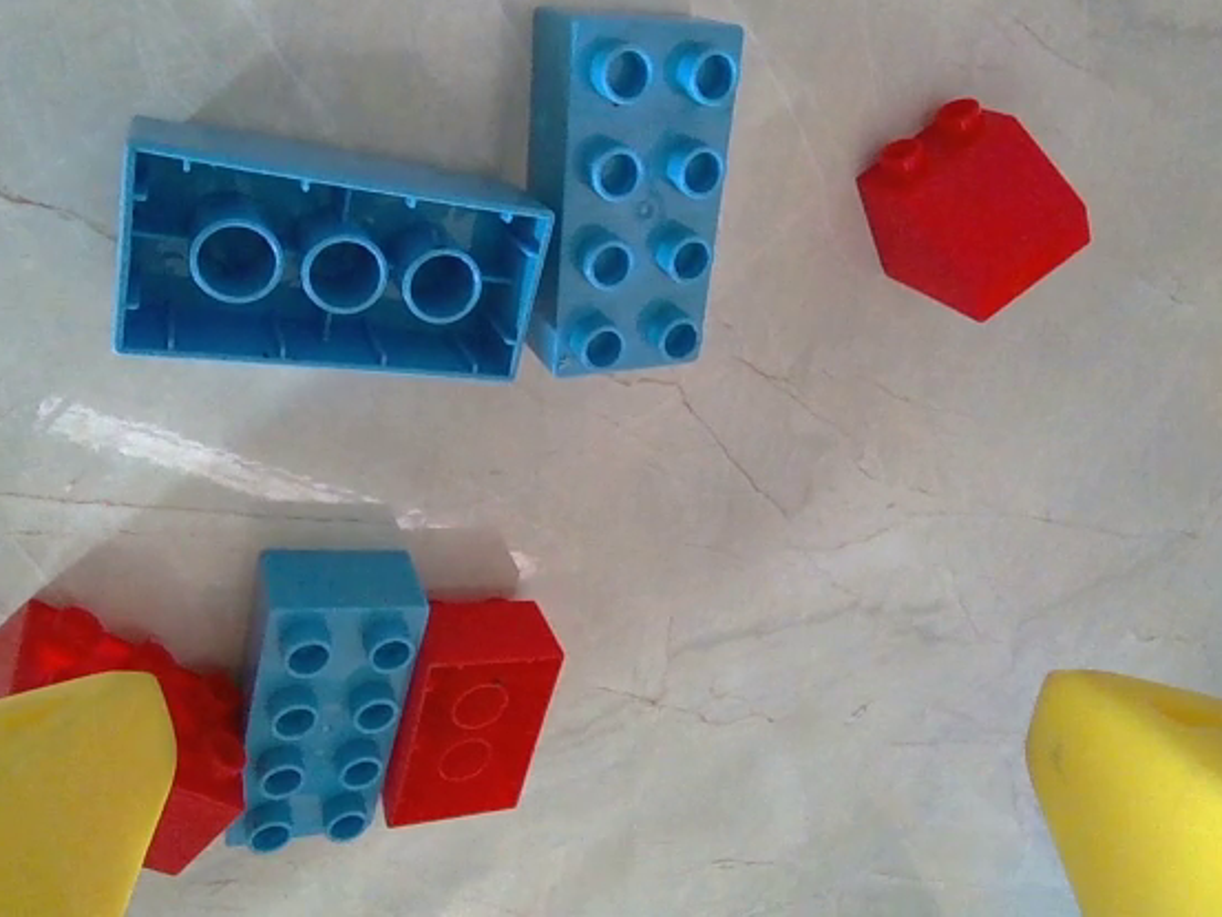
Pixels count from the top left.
Would a leftward swipe starting at the studs-up blue brick @ (639, 191), as seen by the camera, head toward the upturned blue brick @ (328, 277)? yes
If I drag the studs-up blue brick @ (639, 191) straight away from the upturned blue brick @ (328, 277), which way does it move in the image, right or left? right
In image coordinates where y increases downward, which object has the smaller y value: the smooth red block @ (473, 705) or the studs-up blue brick @ (639, 191)? the studs-up blue brick
